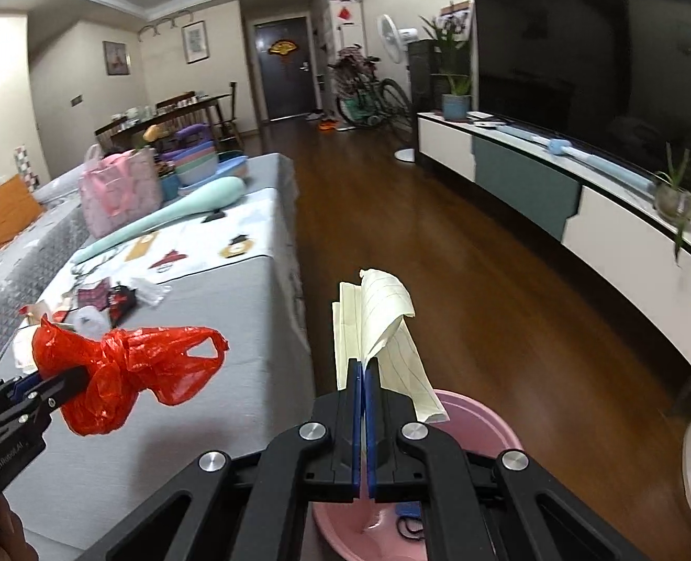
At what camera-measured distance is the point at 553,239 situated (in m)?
1.11

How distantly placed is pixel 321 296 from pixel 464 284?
473mm

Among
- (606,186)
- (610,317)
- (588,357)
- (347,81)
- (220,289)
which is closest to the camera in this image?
(220,289)

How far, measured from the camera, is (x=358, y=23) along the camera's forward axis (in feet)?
10.00

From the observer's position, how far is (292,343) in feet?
1.49

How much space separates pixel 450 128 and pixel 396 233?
1.912ft

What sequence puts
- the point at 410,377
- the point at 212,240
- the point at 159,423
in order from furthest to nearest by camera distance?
the point at 212,240 → the point at 159,423 → the point at 410,377

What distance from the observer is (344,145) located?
113.65 inches

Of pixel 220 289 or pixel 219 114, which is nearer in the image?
pixel 220 289

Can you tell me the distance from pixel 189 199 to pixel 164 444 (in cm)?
54.9

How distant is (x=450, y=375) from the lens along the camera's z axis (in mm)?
729

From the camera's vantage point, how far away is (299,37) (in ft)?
15.54

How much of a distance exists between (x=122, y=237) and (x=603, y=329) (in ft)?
4.33

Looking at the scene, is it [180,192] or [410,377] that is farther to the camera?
[180,192]

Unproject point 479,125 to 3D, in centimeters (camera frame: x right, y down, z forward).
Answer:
(56.8, -67.6, 119.2)

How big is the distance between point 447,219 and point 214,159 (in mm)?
1036

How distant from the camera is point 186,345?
0.638ft

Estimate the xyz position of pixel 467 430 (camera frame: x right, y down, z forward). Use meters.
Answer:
(0.163, 0.203, 0.378)

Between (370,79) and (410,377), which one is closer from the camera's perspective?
(410,377)

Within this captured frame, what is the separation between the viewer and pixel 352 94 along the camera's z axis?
10.041ft

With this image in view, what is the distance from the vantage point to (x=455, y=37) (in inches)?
55.51

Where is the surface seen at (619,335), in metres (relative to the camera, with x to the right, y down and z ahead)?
(0.822, 0.158, 0.699)

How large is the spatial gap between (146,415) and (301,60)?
6.42 metres
